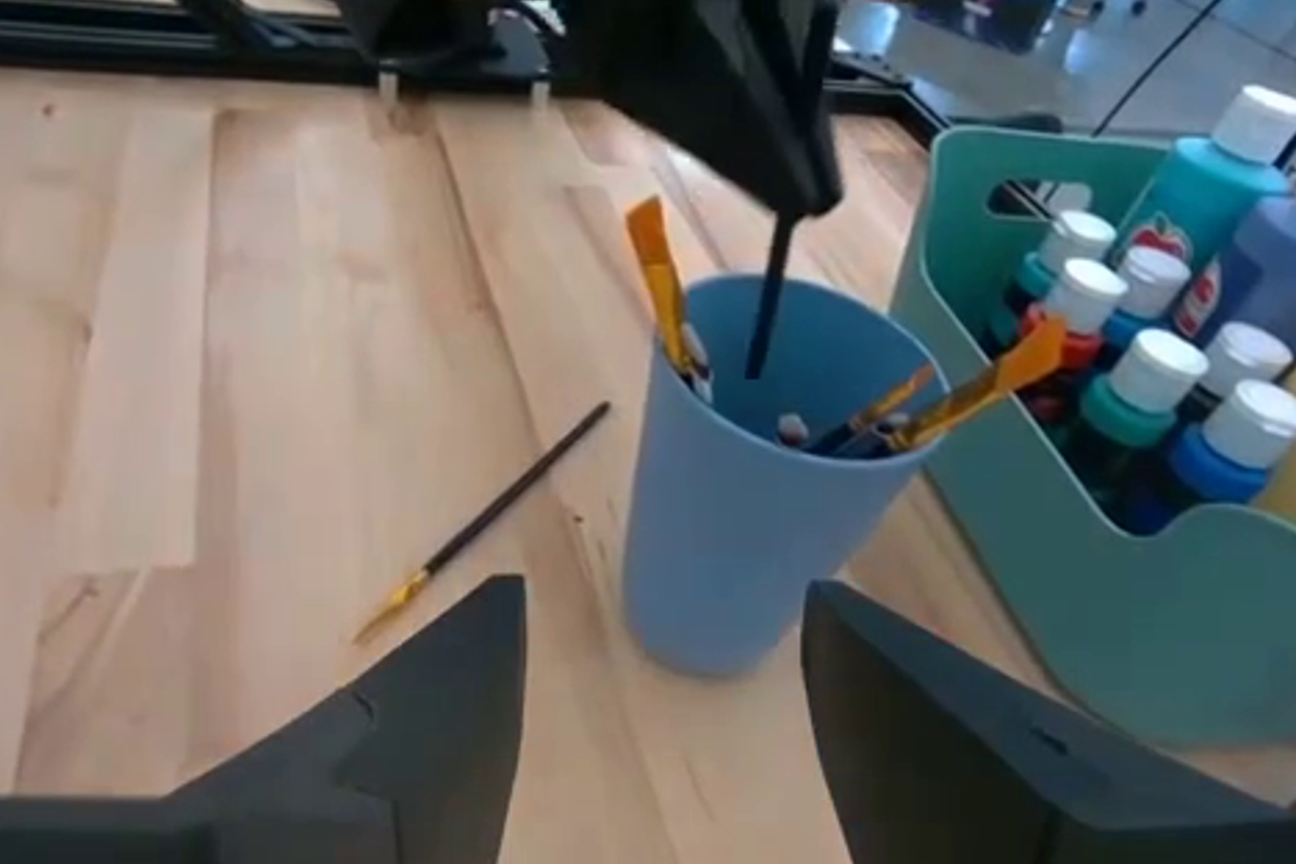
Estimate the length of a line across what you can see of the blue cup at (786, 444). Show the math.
Actual size ≈ 12.6 cm
Endpoints: (754, 663), (810, 285)
Size in pixels = √((810 − 754)² + (663 − 285)²) = 382 px
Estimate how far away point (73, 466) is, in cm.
33.8
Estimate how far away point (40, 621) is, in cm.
29.1
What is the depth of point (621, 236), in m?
0.528
